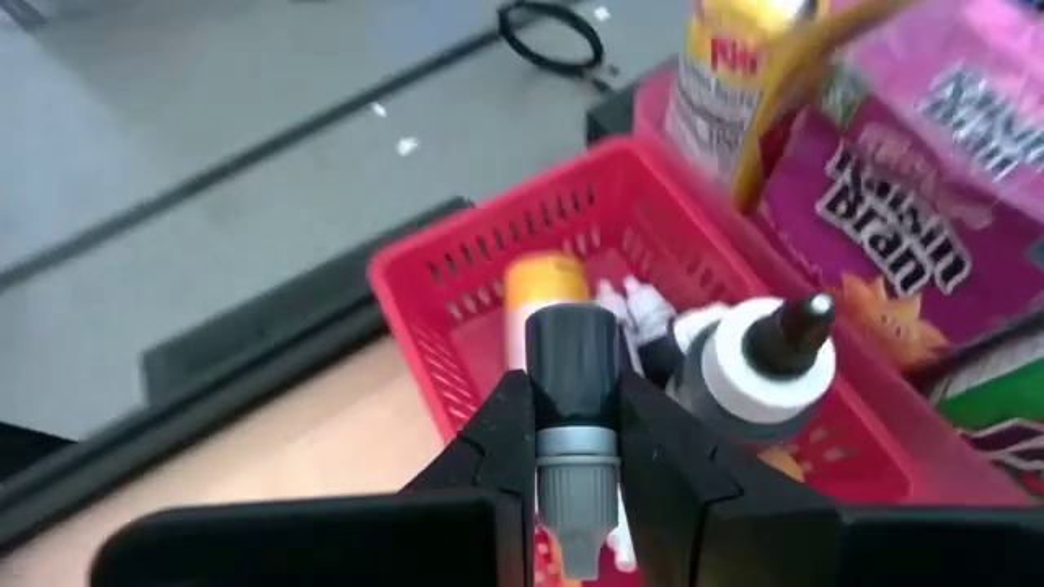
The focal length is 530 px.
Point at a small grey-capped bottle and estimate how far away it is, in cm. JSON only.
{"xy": [571, 410], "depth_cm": 9.1}
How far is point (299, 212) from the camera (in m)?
1.301
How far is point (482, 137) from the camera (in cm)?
134.9
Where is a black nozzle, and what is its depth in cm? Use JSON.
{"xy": [759, 362], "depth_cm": 11.5}
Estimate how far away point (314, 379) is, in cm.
22.9
